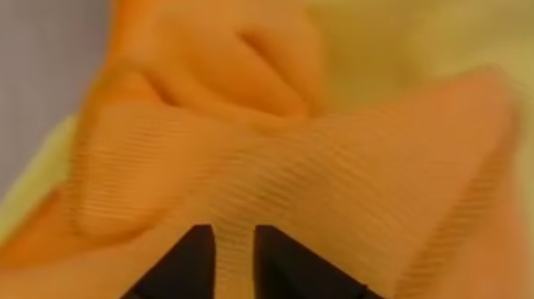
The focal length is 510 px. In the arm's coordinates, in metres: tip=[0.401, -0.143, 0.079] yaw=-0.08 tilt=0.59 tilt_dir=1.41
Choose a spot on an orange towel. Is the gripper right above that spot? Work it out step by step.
Orange towel: pixel (215, 147)
Going straight down, the gripper lands at: (212, 270)
Gap right in the picture ≈ -0.005 m
Gap up in the picture ≈ 0.027 m
Picture right, in the arm's axes = (cos(yaw), sin(yaw)) = (cos(-0.08), sin(-0.08)) = (0.997, -0.080)
Picture up, in the arm's axes = (-sin(yaw), cos(yaw)) = (0.080, 0.997)
Move = gap right × picture right + gap up × picture up = -0.005 × (0.997, -0.080) + 0.027 × (0.080, 0.997) = (-0.003, 0.027) m
Goal = tip + move = (0.401, -0.143) + (-0.003, 0.027) = (0.398, -0.116) m
Distance to move = √((-0.003)² + 0.027²) = 0.027 m
Lined up (within 0.02 m)? 0.027 ≥ 0.02, so no
